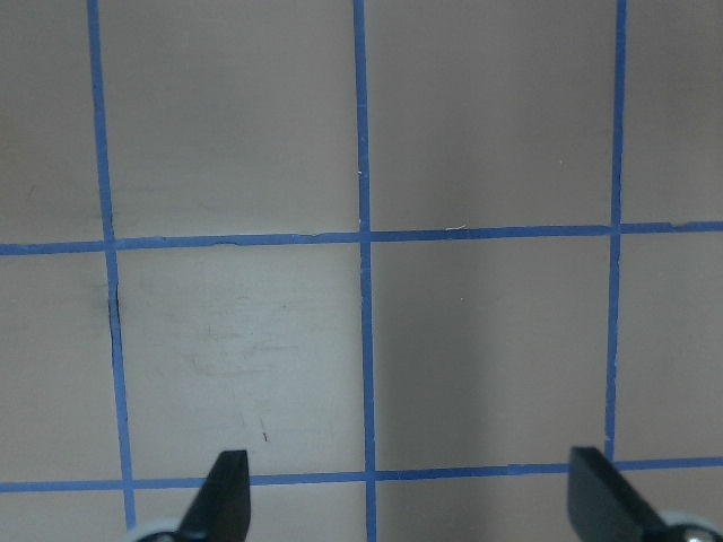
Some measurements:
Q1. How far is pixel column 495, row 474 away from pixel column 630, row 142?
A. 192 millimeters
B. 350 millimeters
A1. B

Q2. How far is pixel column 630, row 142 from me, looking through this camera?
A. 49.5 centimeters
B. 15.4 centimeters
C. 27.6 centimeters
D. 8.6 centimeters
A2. A

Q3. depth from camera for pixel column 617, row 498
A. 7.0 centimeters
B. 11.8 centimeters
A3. B

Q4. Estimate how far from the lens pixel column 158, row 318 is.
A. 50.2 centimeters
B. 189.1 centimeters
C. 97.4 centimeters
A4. A

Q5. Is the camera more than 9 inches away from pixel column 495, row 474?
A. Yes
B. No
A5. A

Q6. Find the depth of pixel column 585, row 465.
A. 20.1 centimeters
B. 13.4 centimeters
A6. B

